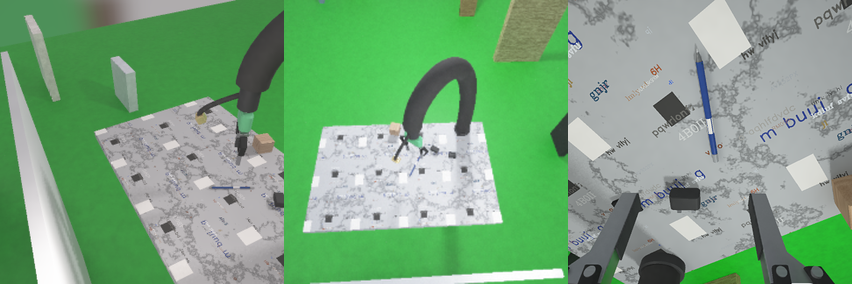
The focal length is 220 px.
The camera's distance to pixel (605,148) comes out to 30 centimeters.
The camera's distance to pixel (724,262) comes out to 188 centimeters.
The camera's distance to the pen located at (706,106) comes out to 25 centimeters.
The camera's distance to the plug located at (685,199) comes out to 31 centimeters.
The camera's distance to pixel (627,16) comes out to 21 centimeters.
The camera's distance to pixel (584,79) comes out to 25 centimeters.
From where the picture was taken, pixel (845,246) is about 172 centimeters away.
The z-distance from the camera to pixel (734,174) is 31 centimeters.
